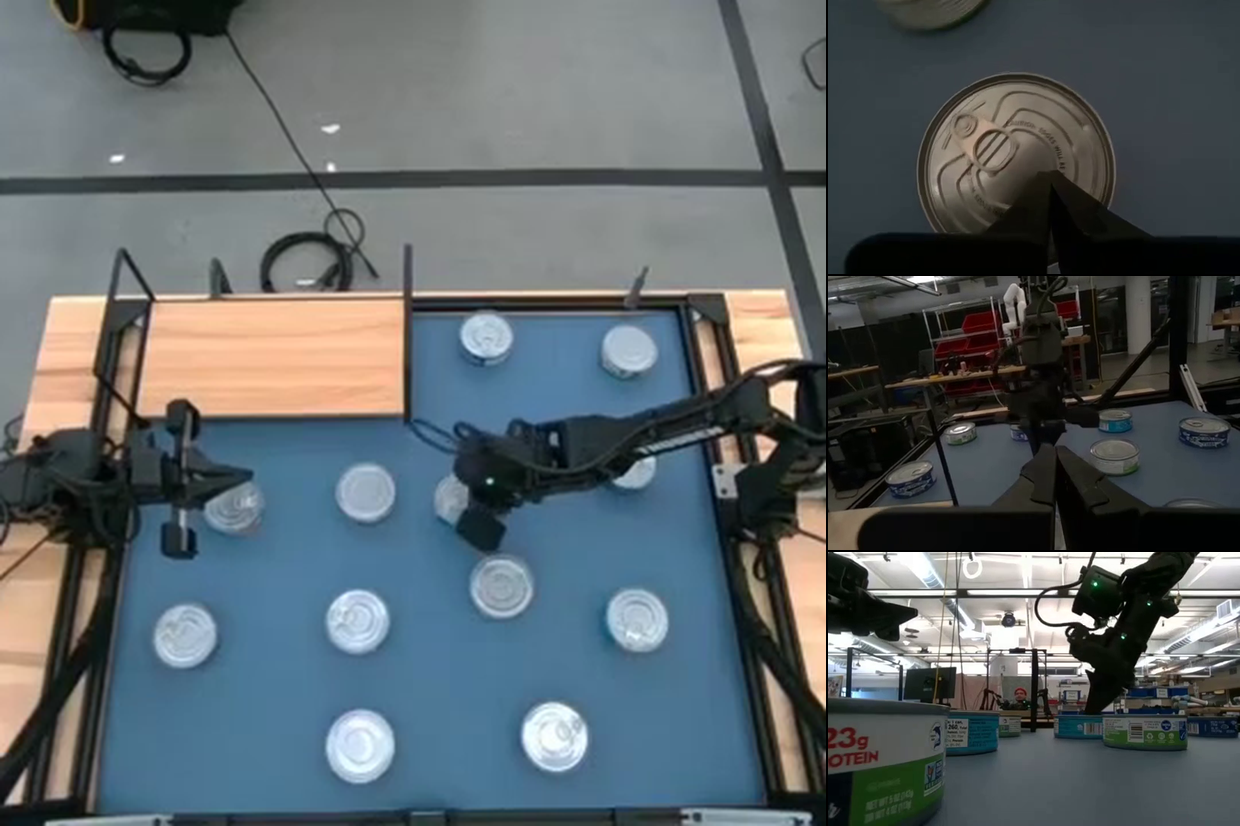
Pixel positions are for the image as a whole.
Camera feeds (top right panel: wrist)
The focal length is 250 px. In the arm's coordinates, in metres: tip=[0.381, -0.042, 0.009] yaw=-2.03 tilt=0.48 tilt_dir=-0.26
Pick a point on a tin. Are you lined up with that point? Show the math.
Tin: pixel (1016, 152)
Going straight down, the gripper lands at: (1048, 178)
Error right in the image ≈ -0.014 m
Error up in the image ≈ 0.013 m
Image right, in the arm's axes = (cos(yaw), sin(yaw)) = (cos(-2.03), sin(-2.03)) = (-0.443, -0.896)
Image up, in the arm's axes = (-sin(yaw), cos(yaw)) = (0.896, -0.443)
Move = error right × image right + error up × image up = -0.014 × (-0.443, -0.896) + 0.013 × (0.896, -0.443) = (0.018, 0.007) m
Target = tip + move = (0.381, -0.042) + (0.018, 0.007) = (0.399, -0.035) m
Distance to move = √(0.018² + 0.007²) = 0.019 m
Lined up (within 0.02 m)? 0.019 < 0.02, so yes
